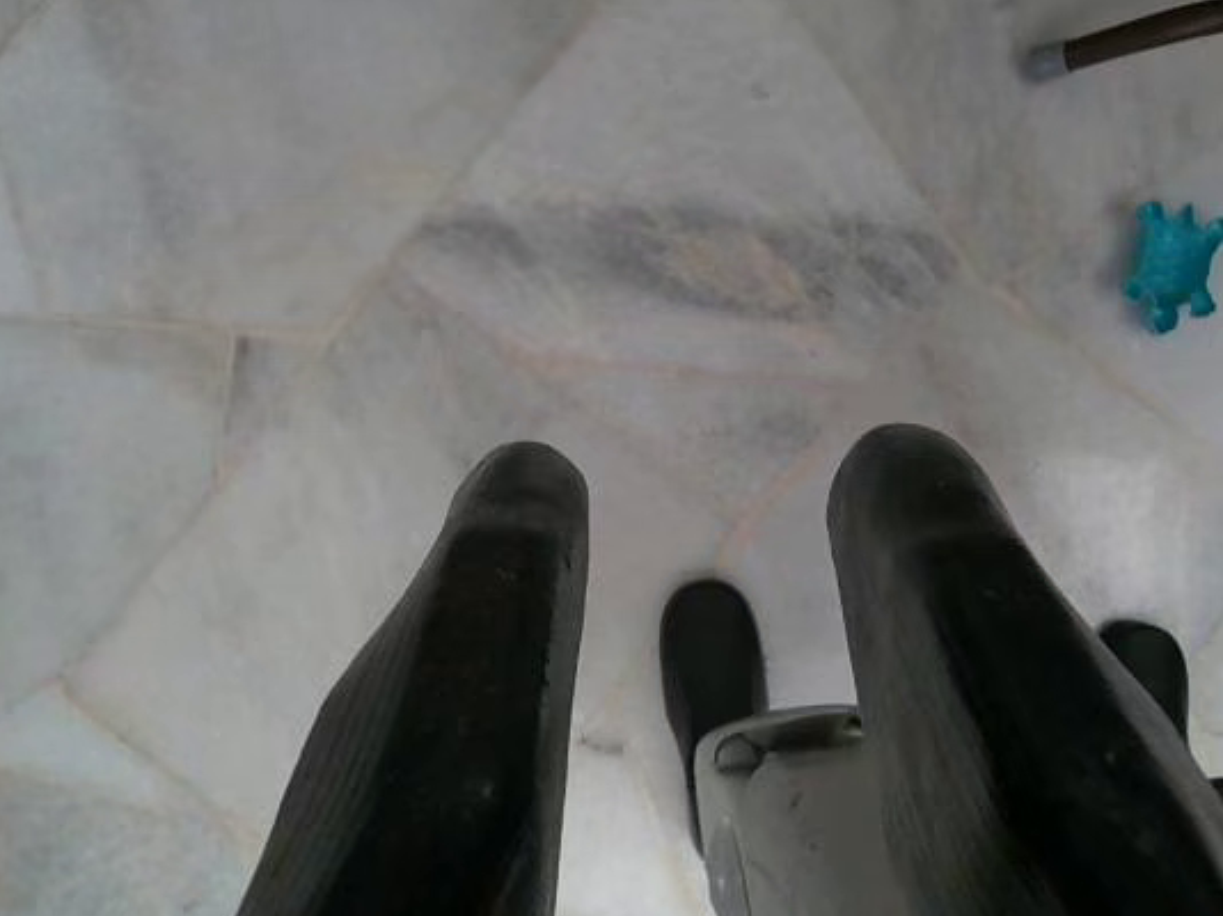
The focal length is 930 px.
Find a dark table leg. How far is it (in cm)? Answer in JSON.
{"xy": [1217, 24], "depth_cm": 58.0}
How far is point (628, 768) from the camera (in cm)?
65.1
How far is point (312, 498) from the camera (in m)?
0.659
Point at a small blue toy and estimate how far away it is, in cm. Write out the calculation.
Pixel: (1176, 262)
Edges: (1167, 333), (1189, 204)
Span in pixels = sqrt((1189 - 1167)^2 + (333 - 204)^2) = 131 px
Actual span ≈ 9.3 cm
Distance from the camera = focal length * actual span / span in pixels = 930 * 9.3 / 131 = 66.0 cm
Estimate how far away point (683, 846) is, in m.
0.649
